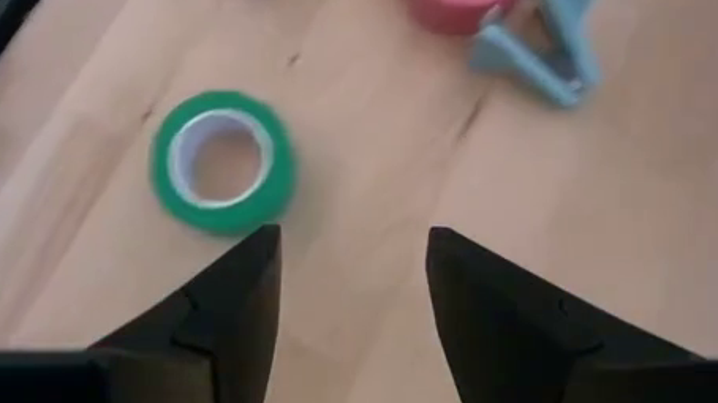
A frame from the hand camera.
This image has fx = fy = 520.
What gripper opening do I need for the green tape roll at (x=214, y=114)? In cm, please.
about 6cm
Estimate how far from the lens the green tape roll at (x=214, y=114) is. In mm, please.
about 221mm
